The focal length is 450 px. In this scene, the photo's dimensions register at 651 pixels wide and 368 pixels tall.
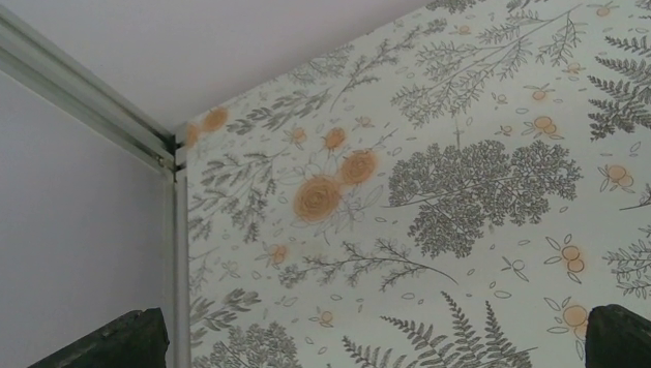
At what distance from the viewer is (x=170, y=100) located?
1.543 feet

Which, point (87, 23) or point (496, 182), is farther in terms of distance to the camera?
point (87, 23)

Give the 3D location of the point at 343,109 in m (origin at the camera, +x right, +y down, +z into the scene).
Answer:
(0.016, -0.065, 0.388)

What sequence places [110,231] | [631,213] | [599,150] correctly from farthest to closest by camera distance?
[110,231]
[599,150]
[631,213]

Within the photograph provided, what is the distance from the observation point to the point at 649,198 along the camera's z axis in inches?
9.87

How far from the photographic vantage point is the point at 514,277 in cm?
26.6

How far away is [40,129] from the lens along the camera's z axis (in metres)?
0.386

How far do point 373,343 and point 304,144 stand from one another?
0.580ft

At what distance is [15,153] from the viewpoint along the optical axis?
0.357 meters

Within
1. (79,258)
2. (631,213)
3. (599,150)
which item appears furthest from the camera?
(79,258)

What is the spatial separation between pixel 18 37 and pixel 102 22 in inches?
2.42

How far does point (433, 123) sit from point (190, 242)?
22.6 cm

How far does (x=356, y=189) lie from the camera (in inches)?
13.58

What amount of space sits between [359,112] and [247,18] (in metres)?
0.136

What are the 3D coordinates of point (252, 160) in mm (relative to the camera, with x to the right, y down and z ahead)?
(-64, -21, 406)

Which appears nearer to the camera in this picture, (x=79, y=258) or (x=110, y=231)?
(x=79, y=258)

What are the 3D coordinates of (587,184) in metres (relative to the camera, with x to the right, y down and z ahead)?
(0.167, 0.000, 0.270)

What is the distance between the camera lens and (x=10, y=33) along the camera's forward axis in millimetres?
361

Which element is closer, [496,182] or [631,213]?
[631,213]

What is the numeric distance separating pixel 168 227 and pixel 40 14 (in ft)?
0.708

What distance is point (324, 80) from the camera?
41.4 centimetres

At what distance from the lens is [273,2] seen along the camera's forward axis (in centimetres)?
39.8

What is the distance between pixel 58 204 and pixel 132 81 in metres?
0.136
